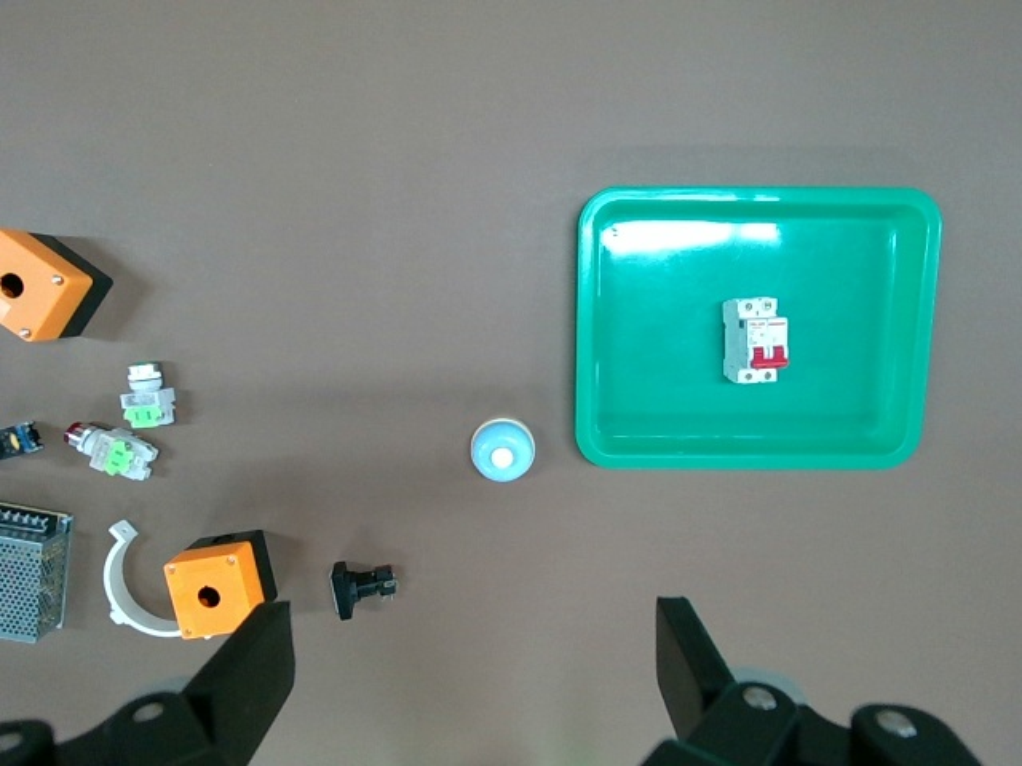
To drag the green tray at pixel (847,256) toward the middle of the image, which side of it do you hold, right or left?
Left.

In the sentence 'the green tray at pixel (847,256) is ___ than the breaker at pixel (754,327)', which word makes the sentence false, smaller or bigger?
Smaller.

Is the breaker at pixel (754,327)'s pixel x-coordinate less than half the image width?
No.

